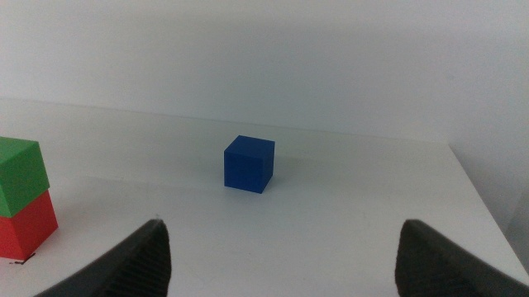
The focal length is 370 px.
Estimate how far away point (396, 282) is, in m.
0.12
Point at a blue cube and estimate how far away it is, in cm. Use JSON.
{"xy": [249, 153], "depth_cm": 44.8}
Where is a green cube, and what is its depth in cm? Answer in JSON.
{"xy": [25, 184], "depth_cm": 33.7}
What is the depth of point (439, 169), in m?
0.54
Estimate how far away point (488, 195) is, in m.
0.64
